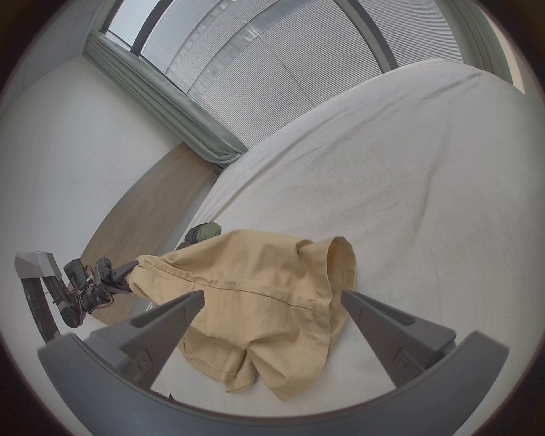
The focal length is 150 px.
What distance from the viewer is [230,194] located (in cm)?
68.0

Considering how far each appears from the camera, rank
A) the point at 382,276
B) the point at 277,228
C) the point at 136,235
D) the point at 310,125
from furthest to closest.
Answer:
1. the point at 136,235
2. the point at 310,125
3. the point at 277,228
4. the point at 382,276

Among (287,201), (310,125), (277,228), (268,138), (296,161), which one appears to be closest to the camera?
(277,228)

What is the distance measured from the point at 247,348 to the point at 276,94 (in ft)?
4.315

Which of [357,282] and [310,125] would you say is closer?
[357,282]

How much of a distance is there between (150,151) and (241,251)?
4.183 feet

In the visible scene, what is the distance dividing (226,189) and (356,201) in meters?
0.717

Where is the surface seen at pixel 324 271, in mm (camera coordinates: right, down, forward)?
(55, 56, 147)

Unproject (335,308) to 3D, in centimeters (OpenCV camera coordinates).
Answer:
(6.7, 9.7, 13.5)

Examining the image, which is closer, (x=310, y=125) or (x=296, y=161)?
(x=296, y=161)

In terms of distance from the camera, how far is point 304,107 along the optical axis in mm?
941

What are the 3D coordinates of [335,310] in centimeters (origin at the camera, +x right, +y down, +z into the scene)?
(6.7, 9.8, 13.4)

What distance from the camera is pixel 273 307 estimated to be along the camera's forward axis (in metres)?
0.144

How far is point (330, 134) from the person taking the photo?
412 millimetres

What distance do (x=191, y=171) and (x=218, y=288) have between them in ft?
3.861

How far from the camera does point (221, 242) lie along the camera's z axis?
27.6cm

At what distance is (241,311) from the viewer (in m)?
0.145

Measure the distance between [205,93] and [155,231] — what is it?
113.6 cm

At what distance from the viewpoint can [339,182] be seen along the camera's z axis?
26.8cm

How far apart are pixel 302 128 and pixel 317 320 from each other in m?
0.762

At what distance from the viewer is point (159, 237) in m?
0.791

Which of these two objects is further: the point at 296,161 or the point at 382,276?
the point at 296,161

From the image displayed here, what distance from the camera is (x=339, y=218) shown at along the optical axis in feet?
0.729
